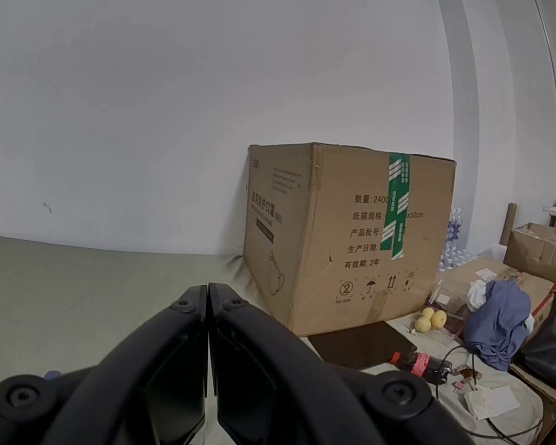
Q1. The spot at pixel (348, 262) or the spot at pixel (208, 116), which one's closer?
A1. The spot at pixel (348, 262).

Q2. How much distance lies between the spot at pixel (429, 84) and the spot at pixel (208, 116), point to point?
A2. Approximately 55 inches.

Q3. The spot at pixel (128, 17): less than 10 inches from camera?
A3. No.

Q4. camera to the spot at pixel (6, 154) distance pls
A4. Approximately 29 inches.

